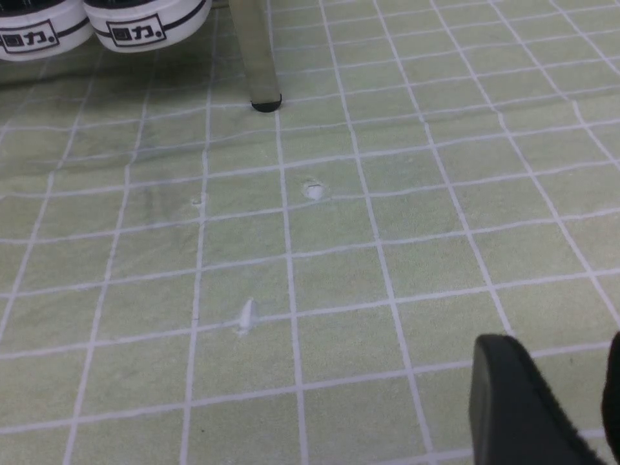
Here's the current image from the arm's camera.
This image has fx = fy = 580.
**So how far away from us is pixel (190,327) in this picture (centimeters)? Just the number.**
30.9

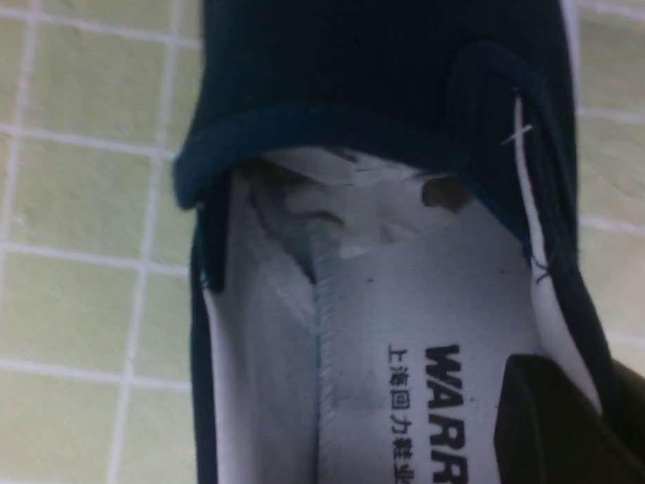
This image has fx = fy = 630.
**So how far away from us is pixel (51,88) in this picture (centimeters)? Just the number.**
22.2

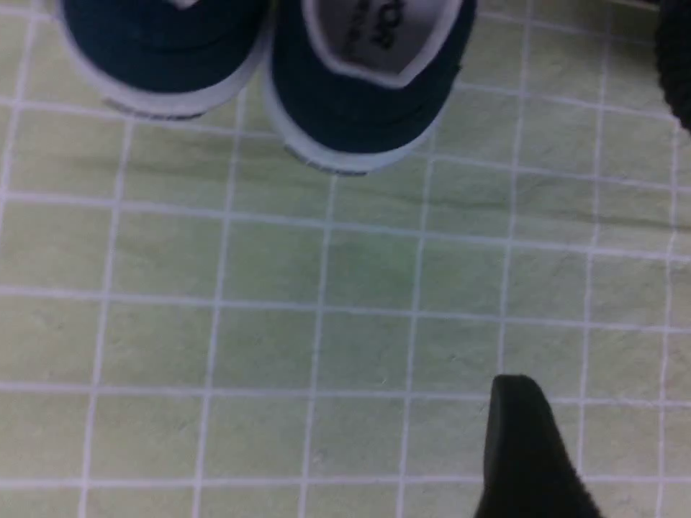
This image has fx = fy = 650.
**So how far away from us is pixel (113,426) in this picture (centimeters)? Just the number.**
29.8

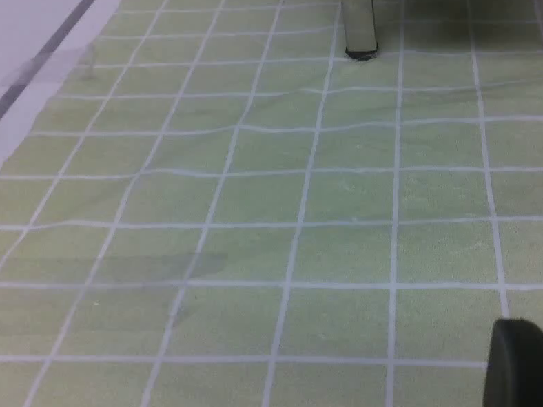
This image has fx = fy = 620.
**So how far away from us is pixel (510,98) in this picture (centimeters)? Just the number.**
36.0

